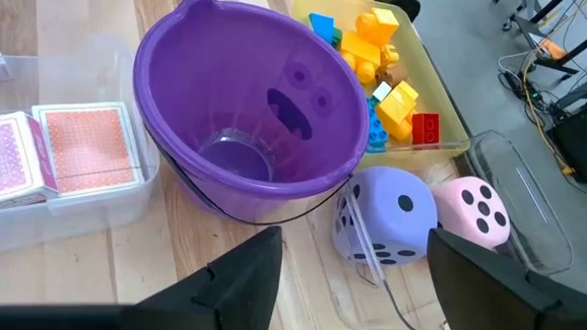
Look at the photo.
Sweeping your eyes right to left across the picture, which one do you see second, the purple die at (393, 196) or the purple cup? The purple cup.
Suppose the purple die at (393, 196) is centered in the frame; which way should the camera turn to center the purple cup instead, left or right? Left.
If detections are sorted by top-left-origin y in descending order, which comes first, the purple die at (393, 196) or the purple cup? The purple die.
